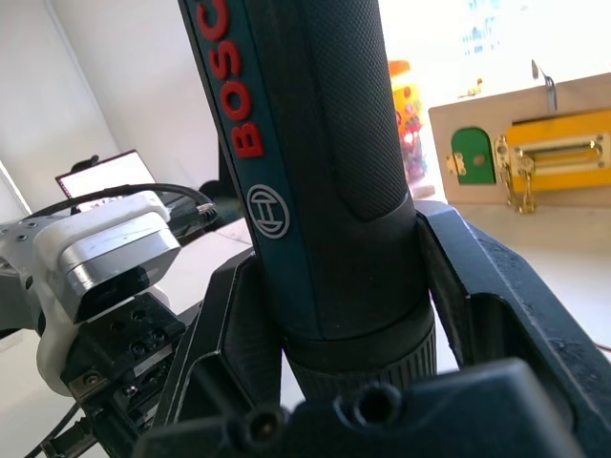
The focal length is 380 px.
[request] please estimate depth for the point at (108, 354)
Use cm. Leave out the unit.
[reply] 16.0
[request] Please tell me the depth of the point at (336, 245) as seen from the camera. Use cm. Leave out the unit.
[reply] 6.8
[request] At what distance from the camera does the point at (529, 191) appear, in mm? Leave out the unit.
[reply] 397
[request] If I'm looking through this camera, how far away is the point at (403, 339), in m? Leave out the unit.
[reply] 0.079
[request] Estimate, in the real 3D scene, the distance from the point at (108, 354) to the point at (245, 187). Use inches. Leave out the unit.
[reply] 5.2
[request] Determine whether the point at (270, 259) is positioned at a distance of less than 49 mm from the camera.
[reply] no
